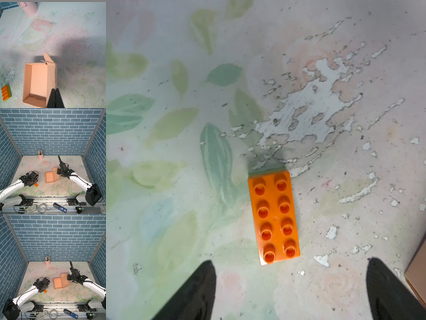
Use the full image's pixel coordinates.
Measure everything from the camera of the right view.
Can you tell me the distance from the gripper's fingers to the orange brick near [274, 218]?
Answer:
~7.4 cm
